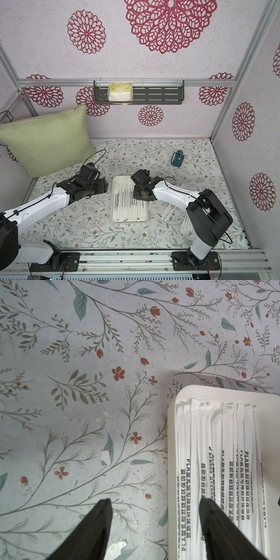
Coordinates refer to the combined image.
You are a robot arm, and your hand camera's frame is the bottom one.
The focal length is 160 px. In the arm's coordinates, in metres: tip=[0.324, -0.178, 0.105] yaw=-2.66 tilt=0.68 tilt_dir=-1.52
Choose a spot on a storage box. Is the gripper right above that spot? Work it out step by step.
Storage box: at (274, 425)
Where the gripper would land: (135, 474)
Error right in the image ≈ 0.210 m
Error up in the image ≈ 0.058 m
Image right, in the arm's axes = (cos(yaw), sin(yaw)) = (cos(-2.66), sin(-2.66)) = (-0.886, -0.463)
Image up, in the arm's axes = (-sin(yaw), cos(yaw)) = (0.463, -0.886)
Move = error right × image right + error up × image up = 0.210 × (-0.886, -0.463) + 0.058 × (0.463, -0.886) = (-0.159, -0.149) m
Target = tip + move = (0.324, -0.178) + (-0.159, -0.149) = (0.165, -0.327) m
Length of the move = √((-0.159)² + (-0.149)²) = 0.218 m
Lined up (within 0.02 m)? 0.218 ≥ 0.02, so no
